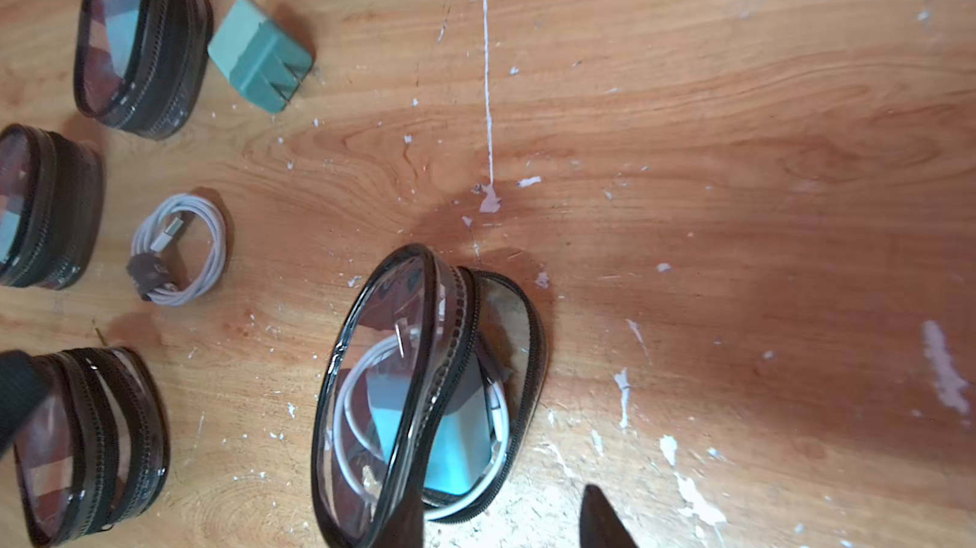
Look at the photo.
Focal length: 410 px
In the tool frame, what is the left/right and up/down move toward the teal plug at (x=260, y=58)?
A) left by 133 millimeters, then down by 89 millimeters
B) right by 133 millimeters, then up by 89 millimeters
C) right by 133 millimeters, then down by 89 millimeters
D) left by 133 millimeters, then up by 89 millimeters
D
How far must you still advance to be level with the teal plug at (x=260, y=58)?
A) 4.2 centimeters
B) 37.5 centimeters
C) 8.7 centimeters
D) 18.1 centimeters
D
